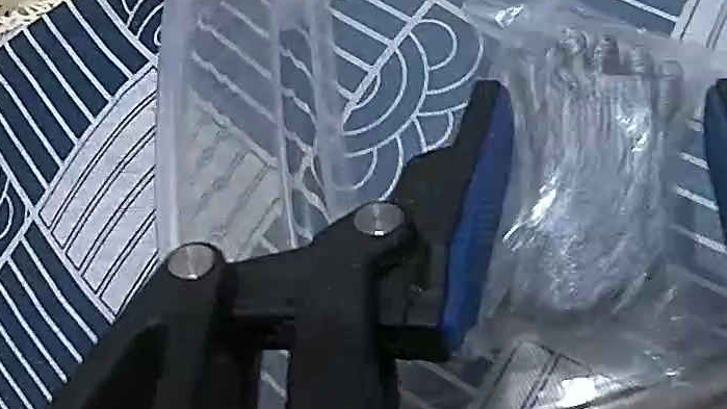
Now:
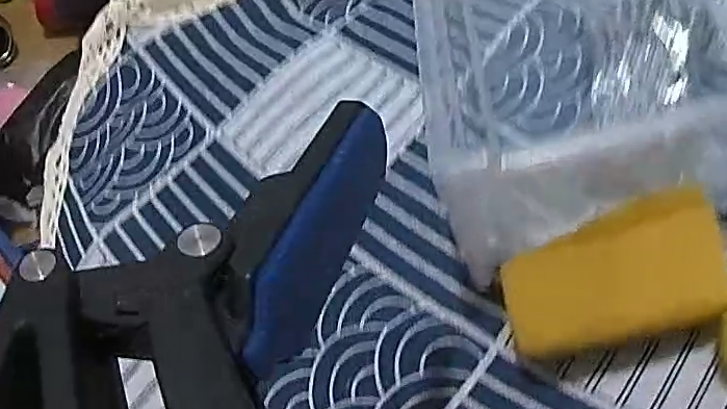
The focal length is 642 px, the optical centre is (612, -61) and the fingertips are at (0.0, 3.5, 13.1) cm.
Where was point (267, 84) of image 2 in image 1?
[87, 143]
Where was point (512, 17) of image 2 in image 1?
[388, 40]
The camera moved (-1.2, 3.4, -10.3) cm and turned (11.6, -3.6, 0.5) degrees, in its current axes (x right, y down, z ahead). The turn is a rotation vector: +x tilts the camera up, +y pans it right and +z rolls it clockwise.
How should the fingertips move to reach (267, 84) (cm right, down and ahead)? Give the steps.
In image 1: (87, 143)
Lens distortion: too large to triangulate
Estimated depth ≈ 24.4 cm
Right of the camera ≈ -14.9 cm
Down from the camera ≈ 6.3 cm
From the fingertips = (right, down, depth) - fingertips = (-14.9, 6.3, 24.4) - (0.0, 3.5, 13.1) = (-14.9, 2.8, 11.3) cm
Between the fingers? no
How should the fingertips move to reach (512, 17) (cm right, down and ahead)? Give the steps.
In image 1: (388, 40)
Lens distortion: small
Corrected for the turn = (388, 40) rotated by (-11.6, 3.6, -0.5) degrees = (423, 178)
Shift in y = 178 - 17 = 161 px
Pixels from centre = 178 - (-61) = 239 px
Depth = (focal length · move down - pixels from centre · move ahead) / shift = (642 · 3.4 - 239 · (-10.3)) / 161 = (2182.8 - (-2461.7)) / 161 = 4644.5 / 161 = 28.8 cm
Right of the camera = (x - centre x) · depth / focal length = (512 - 612) · 28.8 / 642 = -4.5 cm
Down from the camera = (y - centre y) · depth / focal length = (17 - (-61)) · 28.8 / 642 = 3.5 cm
From the fingertips = (right, down, depth) - fingertips = (-4.5, 3.5, 28.8) - (0.0, 3.5, 13.1) = (-4.5, 0.0, 15.7) cm
Between the fingers? no
